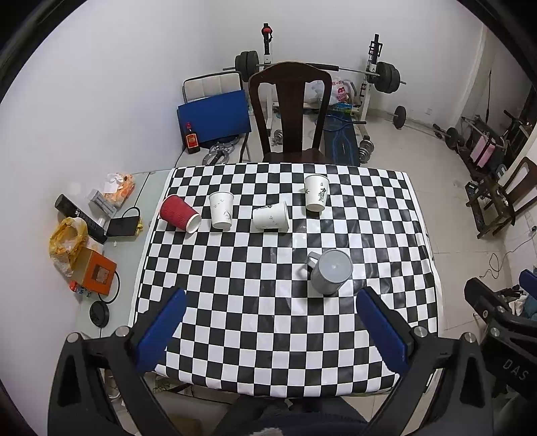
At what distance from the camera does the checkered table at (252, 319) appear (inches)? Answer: 16.7 inches or so.
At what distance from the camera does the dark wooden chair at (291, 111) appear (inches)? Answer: 35.4 inches or so.
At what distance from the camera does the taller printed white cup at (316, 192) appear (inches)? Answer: 20.0 inches or so.
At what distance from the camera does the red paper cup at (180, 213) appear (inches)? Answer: 19.3 inches or so.
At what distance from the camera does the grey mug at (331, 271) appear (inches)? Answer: 14.7 inches or so.
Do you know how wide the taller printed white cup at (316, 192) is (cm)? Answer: About 6.4 centimetres across.
